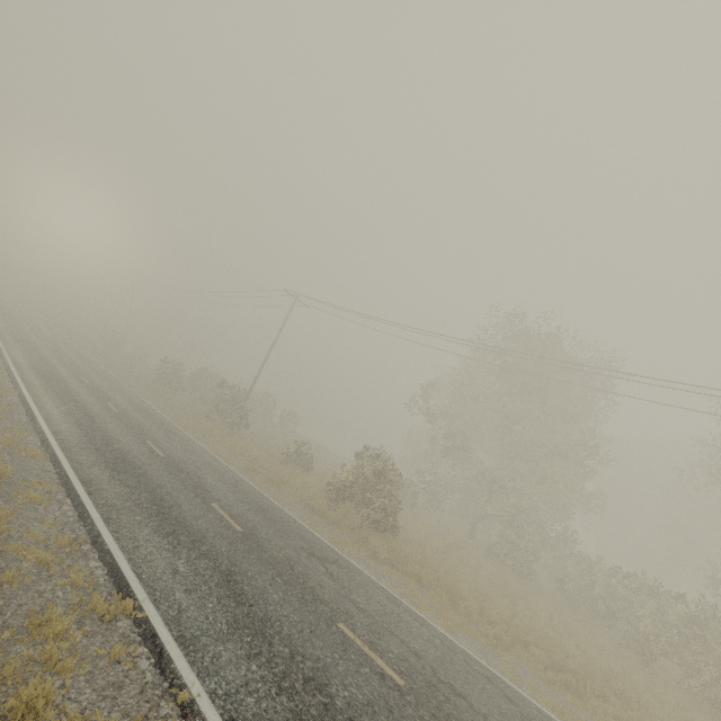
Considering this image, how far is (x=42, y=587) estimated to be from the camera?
6.06m

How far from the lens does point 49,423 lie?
13.1 metres

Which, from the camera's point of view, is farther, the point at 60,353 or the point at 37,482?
the point at 60,353

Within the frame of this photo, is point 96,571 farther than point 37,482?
No

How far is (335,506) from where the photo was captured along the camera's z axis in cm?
1836

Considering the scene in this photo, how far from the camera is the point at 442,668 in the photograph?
814cm

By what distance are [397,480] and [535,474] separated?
10.1 metres

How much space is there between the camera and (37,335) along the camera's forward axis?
1304 inches

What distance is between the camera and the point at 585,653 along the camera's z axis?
41.5ft

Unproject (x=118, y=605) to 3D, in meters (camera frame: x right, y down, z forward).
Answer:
(-4.12, 4.18, 6.15)

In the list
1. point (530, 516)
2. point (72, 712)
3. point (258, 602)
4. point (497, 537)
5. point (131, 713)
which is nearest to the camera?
point (72, 712)

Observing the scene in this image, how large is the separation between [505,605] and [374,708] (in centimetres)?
1043

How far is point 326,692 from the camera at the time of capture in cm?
605

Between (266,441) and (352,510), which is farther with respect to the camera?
(266,441)

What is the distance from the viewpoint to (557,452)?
65.3 ft

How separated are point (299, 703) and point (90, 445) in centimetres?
1109

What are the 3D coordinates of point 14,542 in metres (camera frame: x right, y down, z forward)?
(-6.34, 3.33, 6.60)

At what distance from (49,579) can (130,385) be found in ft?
86.1

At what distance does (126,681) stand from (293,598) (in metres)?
3.81

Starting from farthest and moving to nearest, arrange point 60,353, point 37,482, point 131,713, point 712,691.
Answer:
1. point 60,353
2. point 712,691
3. point 37,482
4. point 131,713

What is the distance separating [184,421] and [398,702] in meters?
21.4

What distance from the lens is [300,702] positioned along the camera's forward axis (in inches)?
223
